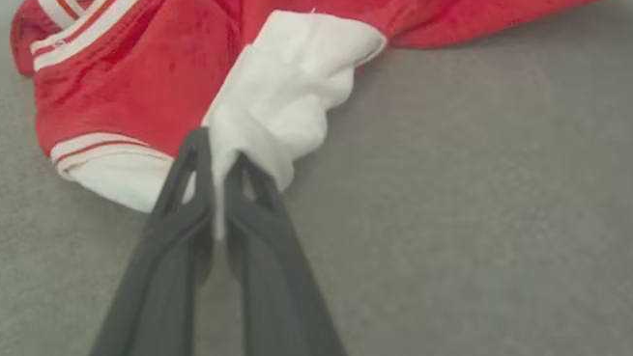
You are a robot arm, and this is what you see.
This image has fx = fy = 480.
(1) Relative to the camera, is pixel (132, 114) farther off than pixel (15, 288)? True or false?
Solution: true
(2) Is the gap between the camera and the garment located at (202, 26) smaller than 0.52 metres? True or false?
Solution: true
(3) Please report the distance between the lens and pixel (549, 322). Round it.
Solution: 0.20 metres
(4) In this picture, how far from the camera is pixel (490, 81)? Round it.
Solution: 0.28 metres
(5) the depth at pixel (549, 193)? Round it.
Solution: 0.23 metres
